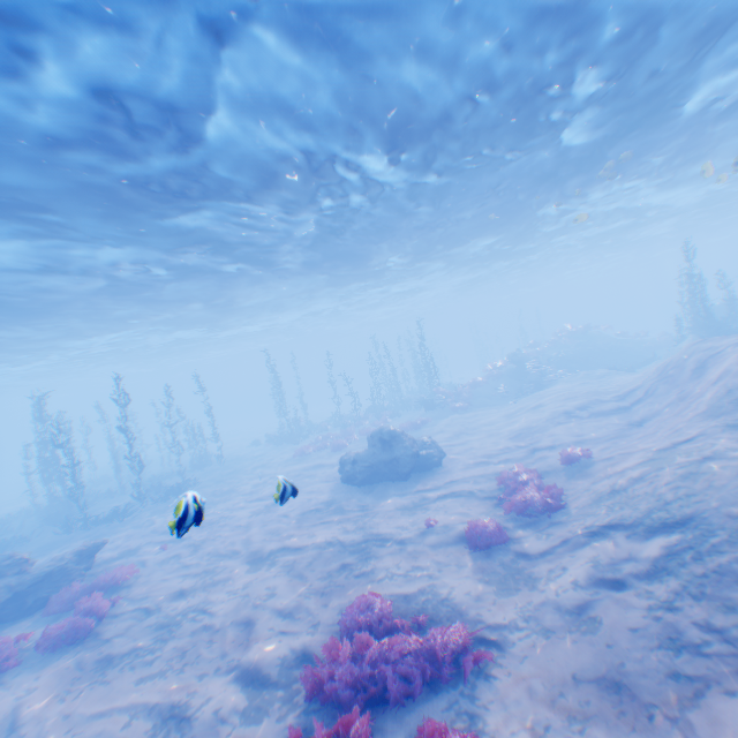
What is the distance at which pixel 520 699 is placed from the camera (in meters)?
5.58

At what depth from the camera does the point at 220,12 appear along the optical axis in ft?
23.4

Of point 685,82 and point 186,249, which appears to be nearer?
point 685,82

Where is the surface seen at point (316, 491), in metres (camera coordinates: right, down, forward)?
(-2.50, 5.85, 17.58)

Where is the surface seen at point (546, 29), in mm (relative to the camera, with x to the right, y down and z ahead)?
(4486, -8606, 9352)

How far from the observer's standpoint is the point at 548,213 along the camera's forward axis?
25469mm

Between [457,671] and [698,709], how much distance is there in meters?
3.23

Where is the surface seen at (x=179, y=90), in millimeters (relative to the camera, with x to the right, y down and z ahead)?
(-4474, -6568, 8703)

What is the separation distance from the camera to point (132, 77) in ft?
26.6

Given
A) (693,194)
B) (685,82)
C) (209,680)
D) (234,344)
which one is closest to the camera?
(209,680)

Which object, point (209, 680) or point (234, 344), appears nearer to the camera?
point (209, 680)

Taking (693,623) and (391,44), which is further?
(391,44)

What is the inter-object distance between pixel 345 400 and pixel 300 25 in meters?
55.7

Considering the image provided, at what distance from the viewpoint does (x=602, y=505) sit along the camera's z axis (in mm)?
9383

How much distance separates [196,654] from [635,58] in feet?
65.8

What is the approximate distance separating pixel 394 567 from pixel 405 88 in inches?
517

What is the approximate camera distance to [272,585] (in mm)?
10297

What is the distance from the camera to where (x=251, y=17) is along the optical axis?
738 cm

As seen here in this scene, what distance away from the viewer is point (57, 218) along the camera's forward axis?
42.0 feet

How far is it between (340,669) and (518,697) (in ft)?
9.23

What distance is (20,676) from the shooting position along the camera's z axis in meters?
8.81

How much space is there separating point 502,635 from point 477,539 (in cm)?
353

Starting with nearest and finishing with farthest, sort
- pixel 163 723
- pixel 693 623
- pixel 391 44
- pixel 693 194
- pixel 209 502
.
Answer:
pixel 693 623 → pixel 163 723 → pixel 391 44 → pixel 209 502 → pixel 693 194
